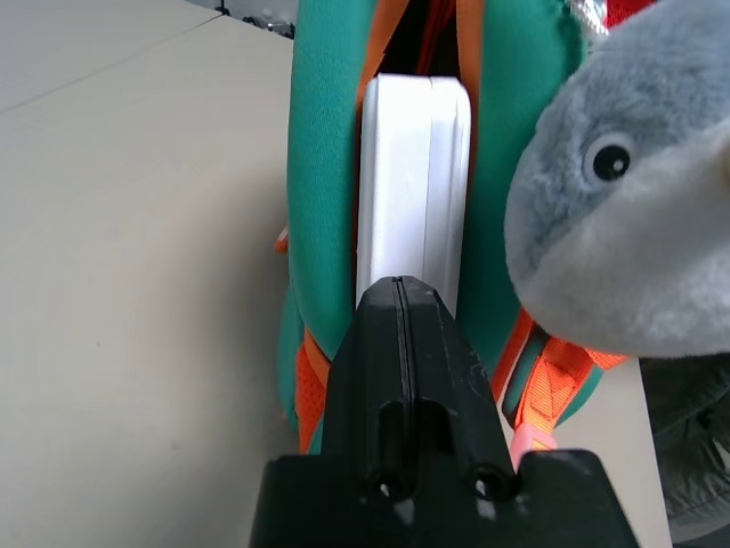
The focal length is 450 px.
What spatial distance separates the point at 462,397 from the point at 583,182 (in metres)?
0.054

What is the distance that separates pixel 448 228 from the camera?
0.133 m

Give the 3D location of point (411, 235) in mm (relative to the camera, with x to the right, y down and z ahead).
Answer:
(13, -12, 132)

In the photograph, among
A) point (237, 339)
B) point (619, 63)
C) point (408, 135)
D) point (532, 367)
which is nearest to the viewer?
point (619, 63)

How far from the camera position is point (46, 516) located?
199 mm

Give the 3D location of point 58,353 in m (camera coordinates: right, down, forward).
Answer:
(-0.175, 0.043, 0.253)

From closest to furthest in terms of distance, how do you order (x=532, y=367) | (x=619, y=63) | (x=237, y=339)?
(x=619, y=63) < (x=532, y=367) < (x=237, y=339)

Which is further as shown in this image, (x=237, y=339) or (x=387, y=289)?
(x=237, y=339)

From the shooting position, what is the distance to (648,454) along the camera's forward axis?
29.2 cm

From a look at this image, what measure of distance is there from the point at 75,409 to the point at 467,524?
0.808ft

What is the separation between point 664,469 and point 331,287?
43.67 inches

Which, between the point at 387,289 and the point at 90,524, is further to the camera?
the point at 90,524

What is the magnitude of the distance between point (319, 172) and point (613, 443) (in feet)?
0.905

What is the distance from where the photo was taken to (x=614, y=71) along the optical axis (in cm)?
9.0

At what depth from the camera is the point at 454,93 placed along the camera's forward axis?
0.125 m

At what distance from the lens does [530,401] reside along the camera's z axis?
0.633ft

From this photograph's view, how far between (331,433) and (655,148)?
3.20 inches

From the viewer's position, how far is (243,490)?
0.749 feet

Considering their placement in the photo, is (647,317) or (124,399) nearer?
(647,317)

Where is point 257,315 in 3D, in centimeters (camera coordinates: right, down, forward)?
(-7.5, 2.6, 30.8)

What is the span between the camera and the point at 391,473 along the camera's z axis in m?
0.063

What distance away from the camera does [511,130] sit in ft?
0.397

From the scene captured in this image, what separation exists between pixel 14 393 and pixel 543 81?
0.918 feet
